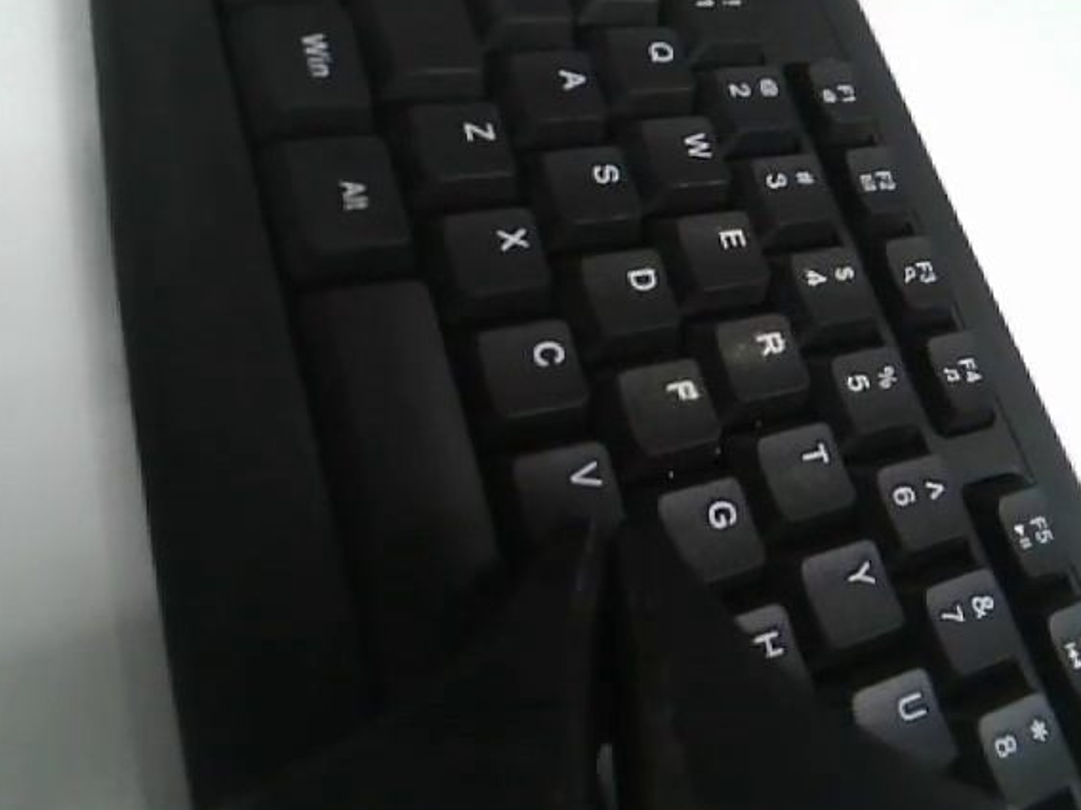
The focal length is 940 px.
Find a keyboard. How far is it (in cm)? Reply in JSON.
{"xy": [506, 244], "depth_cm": 13.9}
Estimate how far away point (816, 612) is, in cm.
13.4
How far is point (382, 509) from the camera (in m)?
0.12
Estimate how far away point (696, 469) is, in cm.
13.9
